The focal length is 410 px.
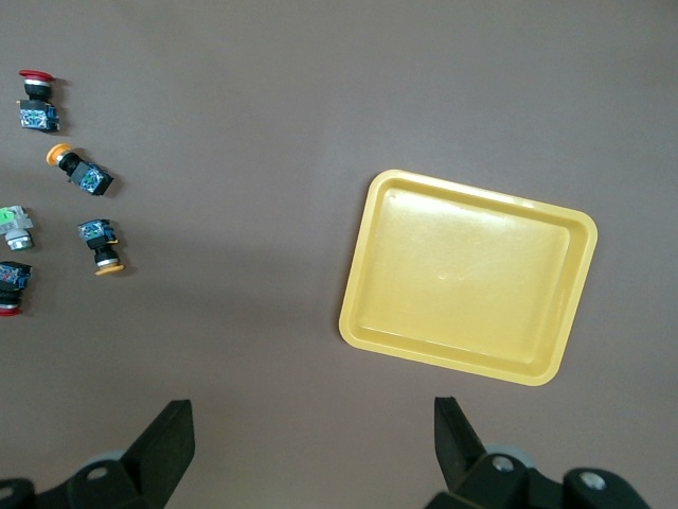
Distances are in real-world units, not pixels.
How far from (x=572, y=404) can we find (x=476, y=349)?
178 millimetres

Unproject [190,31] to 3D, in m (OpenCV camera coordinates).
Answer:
(-0.216, -0.322, 0.582)

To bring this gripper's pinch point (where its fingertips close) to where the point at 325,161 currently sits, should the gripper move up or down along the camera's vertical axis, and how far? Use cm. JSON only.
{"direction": "up", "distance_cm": 19.8}

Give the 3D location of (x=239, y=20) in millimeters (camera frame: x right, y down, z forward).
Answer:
(-144, -335, 579)

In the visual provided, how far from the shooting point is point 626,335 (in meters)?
0.62

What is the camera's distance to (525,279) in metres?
0.61

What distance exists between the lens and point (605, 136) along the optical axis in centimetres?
58.6

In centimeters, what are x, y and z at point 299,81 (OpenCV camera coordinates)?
(-6.1, -25.1, 58.7)

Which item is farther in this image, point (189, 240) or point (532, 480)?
point (189, 240)

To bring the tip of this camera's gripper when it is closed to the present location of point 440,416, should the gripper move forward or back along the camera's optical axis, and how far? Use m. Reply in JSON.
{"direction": "back", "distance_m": 0.022}

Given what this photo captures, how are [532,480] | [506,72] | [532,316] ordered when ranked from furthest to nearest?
[532,316] > [506,72] > [532,480]

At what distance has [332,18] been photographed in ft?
1.89

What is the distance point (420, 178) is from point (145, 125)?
40.7 cm

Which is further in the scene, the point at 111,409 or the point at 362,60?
the point at 111,409

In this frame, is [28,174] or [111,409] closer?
[28,174]

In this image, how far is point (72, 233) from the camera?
0.62 m

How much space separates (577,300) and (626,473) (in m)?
0.31

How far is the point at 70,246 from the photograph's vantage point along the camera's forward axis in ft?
2.04

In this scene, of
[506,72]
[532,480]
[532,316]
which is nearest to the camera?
[532,480]

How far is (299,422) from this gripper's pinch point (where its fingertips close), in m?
0.53

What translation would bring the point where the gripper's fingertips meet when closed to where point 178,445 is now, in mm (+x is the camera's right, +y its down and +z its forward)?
(-44, 3, -28)

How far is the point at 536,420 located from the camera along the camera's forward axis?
0.64 metres

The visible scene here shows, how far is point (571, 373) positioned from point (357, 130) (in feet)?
1.62

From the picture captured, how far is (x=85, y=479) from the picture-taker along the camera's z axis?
3.96 inches

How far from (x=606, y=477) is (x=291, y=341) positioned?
56.1cm

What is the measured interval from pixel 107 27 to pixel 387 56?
0.40 meters

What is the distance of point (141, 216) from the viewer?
0.61 metres
